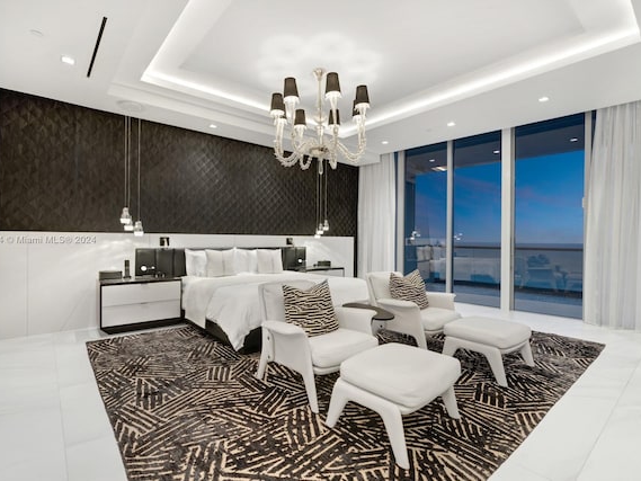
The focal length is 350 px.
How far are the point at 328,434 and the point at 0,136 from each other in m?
4.69

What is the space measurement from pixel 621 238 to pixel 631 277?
0.53 meters

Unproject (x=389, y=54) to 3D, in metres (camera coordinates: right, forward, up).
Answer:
(0.74, 3.83, 2.01)

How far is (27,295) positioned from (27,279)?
19cm

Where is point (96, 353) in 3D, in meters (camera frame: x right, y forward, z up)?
(-2.30, 3.55, -1.15)

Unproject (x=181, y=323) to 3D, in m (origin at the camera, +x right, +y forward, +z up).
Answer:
(-1.92, 4.82, -1.15)

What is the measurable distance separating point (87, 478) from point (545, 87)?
17.3ft

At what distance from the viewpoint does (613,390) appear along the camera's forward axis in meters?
2.86

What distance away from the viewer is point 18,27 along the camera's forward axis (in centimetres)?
278

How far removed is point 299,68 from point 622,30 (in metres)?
3.10

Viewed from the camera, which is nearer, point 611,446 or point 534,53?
point 611,446

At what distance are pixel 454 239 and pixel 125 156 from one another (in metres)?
5.68

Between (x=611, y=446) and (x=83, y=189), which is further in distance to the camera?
(x=83, y=189)

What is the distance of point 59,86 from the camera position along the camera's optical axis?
3.85 m

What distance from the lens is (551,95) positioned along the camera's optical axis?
4281 mm

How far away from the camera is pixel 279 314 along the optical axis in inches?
126

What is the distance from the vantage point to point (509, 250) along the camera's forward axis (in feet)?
19.2

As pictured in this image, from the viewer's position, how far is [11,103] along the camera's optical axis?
3952mm

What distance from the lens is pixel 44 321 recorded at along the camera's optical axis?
418cm

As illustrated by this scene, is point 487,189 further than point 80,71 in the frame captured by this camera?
Yes

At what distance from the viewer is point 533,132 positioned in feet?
18.7

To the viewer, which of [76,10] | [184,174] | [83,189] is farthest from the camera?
[184,174]

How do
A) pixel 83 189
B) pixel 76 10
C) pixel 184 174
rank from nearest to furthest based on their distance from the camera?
pixel 76 10 < pixel 83 189 < pixel 184 174
